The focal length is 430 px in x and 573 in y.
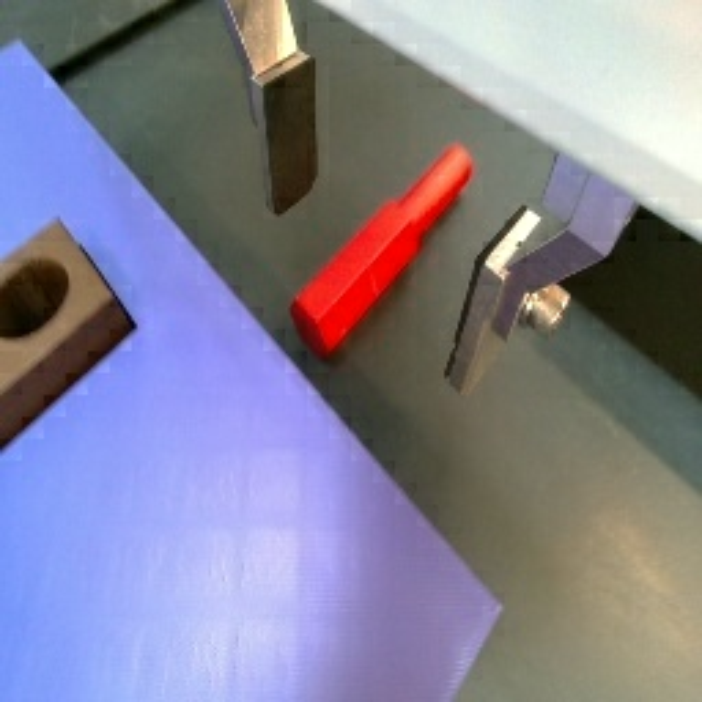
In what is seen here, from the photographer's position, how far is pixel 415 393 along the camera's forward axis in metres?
0.165

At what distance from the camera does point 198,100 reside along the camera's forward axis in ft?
0.808

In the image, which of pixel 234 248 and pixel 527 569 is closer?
pixel 527 569

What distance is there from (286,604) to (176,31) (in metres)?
0.292

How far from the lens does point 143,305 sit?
0.117 metres

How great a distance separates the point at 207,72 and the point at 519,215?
219 mm

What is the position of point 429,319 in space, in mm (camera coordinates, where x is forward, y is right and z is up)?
(180, 36, 11)

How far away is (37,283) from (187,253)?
39 millimetres

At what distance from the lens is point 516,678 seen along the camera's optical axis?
12.6cm

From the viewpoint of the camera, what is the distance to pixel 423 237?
19.8 centimetres

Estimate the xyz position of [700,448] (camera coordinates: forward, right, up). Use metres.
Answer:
(0.154, 0.129, -0.026)

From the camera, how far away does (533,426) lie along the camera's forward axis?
15.9cm

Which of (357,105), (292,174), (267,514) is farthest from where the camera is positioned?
(357,105)

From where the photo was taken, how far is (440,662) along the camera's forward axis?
0.080m

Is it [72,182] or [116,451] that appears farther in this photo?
[72,182]

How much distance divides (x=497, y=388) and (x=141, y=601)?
131 millimetres

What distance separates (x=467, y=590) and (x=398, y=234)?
114mm

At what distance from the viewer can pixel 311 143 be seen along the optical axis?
16.4 cm

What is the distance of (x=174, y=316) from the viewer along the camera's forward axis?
115 millimetres

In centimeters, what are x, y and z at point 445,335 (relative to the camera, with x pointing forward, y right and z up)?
(17.6, 4.2, 0.6)

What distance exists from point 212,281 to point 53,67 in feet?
0.719

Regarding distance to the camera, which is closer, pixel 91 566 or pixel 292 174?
pixel 91 566

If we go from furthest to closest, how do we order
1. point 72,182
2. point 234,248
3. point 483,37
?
point 234,248
point 72,182
point 483,37
